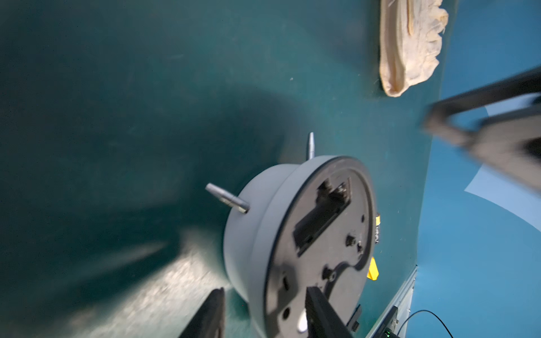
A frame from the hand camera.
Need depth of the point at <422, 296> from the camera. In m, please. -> 0.60 metres
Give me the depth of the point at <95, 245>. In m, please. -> 0.08 metres
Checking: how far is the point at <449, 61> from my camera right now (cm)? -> 45 centimetres
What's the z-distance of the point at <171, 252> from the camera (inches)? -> 4 inches
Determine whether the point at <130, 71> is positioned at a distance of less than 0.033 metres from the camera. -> No
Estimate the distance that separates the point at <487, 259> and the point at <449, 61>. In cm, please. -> 46 centimetres
